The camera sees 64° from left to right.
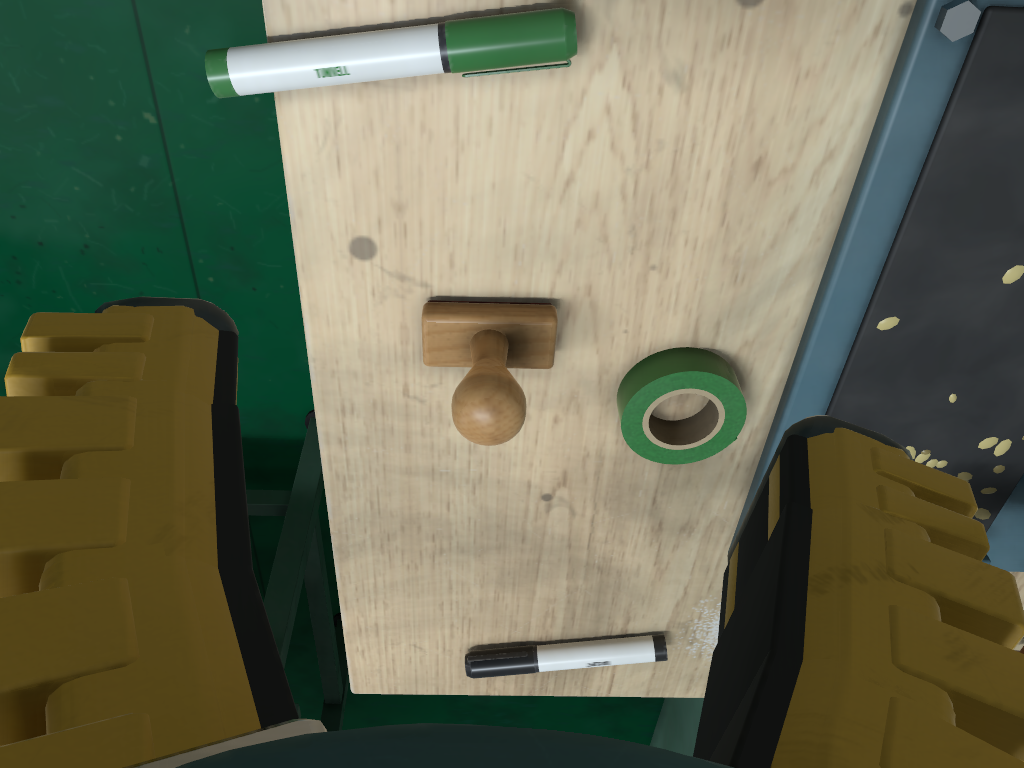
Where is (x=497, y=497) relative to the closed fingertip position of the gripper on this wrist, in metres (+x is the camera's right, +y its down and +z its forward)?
(-0.007, 0.051, 0.353)

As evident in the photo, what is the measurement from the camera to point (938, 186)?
33.5 centimetres

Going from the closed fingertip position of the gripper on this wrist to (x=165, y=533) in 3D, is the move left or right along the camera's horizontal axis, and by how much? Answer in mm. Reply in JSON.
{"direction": "left", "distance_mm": 30}

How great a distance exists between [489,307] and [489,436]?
71mm

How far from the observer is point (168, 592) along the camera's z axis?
69mm

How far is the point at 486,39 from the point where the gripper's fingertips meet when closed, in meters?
0.223

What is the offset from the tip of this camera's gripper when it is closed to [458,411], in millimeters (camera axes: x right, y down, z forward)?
(-20, -3, 219)

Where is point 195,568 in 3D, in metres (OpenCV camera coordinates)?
(-0.028, 0.016, 0.072)

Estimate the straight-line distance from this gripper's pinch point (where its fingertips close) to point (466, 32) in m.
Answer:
0.226

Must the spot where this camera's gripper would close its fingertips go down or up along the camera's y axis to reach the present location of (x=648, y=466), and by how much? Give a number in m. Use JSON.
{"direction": "down", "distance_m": 0.032}

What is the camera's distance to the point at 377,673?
1.914 ft

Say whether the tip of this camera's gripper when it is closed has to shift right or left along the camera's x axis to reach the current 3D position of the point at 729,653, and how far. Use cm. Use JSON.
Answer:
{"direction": "right", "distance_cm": 2.9}

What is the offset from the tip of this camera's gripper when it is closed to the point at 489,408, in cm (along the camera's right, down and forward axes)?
(-0.8, -0.4, 21.4)

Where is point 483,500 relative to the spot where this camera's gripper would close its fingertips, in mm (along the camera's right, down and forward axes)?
(-15, 53, 354)

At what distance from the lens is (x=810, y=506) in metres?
0.102

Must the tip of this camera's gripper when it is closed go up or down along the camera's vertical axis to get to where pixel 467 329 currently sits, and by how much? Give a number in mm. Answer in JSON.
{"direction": "up", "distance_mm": 38}

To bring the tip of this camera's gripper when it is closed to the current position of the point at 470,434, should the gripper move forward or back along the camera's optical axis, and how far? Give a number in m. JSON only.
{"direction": "forward", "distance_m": 0.221}

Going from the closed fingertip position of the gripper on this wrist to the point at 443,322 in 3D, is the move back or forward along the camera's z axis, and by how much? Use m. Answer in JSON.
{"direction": "forward", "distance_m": 0.255}
